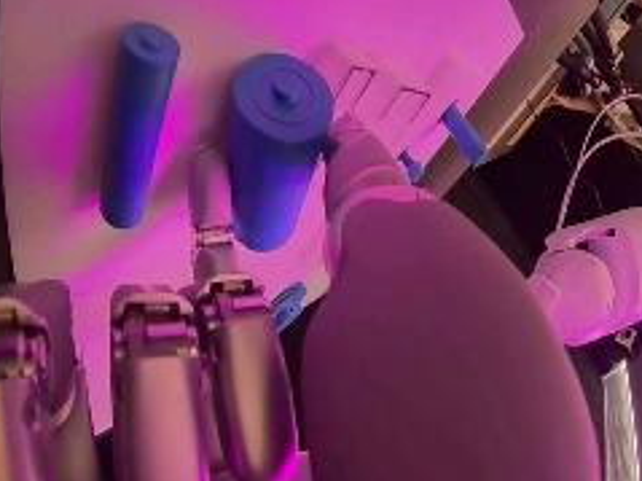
What size is the small blue cylinder at 146,55 along its longest edge?
1. 19 millimetres 2. 30 millimetres 3. 48 millimetres

3. 48 millimetres

Please tell me the depth of the small blue cylinder at 146,55 as seen from the camera.
1. 143 millimetres 2. 70 millimetres

2. 70 millimetres

